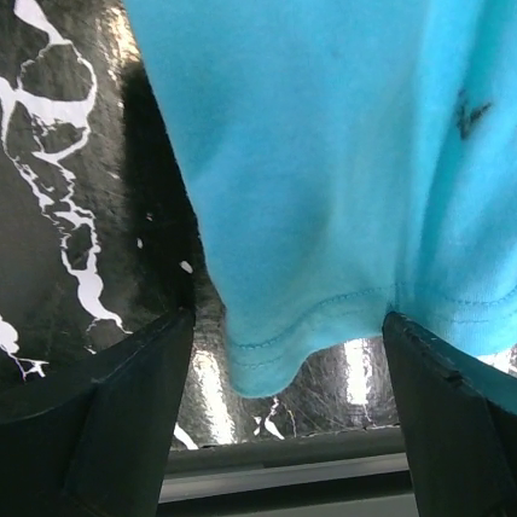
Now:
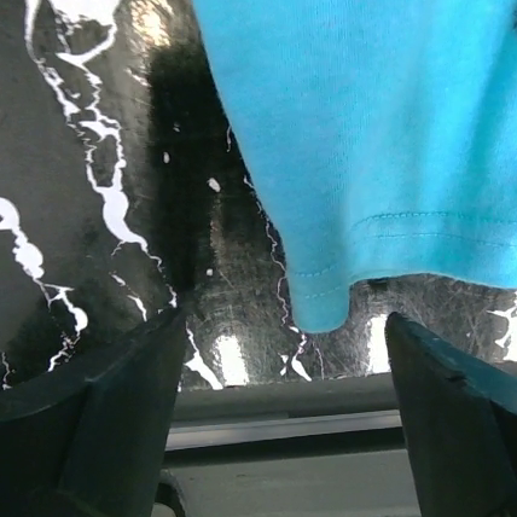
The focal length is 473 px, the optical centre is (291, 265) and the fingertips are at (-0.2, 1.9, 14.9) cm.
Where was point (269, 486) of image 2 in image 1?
out of view
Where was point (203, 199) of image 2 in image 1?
[176, 280]
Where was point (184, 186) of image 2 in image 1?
[157, 268]
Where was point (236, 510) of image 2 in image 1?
out of view
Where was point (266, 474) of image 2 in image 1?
out of view
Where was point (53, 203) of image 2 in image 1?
[28, 285]
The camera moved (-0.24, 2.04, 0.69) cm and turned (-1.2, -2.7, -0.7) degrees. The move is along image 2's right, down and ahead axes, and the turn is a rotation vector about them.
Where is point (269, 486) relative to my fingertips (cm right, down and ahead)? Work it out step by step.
Same point in image 1: out of view, so can't triangulate
Estimated depth ≈ 20.9 cm
Right of the camera = (x − centre x) × depth / focal length = (269 − 291) × 20.9 / 473 = -1.0 cm
Down from the camera = (y − centre y) × depth / focal length = (486 − 265) × 20.9 / 473 = 9.8 cm
Offset = (right, down, depth) − fingertips = (-1.0, 9.8, 20.9) − (-0.2, 1.9, 14.9) = (-0.8, 7.9, 6.0) cm
Between the fingers? no
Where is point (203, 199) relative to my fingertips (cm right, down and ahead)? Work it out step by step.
Same point in image 1: (176, 280)
Lens distortion: small
Without the rotation = (176, 280) rotated by (1.2, 2.7, 0.7) degrees = (199, 269)
Disparity in y = 269 − 199 = 70 px
Pixels from centre = 269 − 265 = 4 px
Depth = (focal length × move down − pixels from centre × move ahead) / disparity = (473 × 2.04 − 4 × 0.69) / 70 = (964.92 − 2.76) / 70 = 962.16 / 70 = 13.7 cm
Right of the camera = (x − centre x) × depth / focal length = (203 − 291) × 13.7 / 473 = -2.5 cm
Down from the camera = (y − centre y) × depth / focal length = (199 − 265) × 13.7 / 473 = -1.9 cm
Offset = (right, down, depth) − fingertips = (-2.5, -1.9, 13.7) − (-0.2, 1.9, 14.9) = (-2.3, -3.8, -1.2) cm
Between the fingers? no
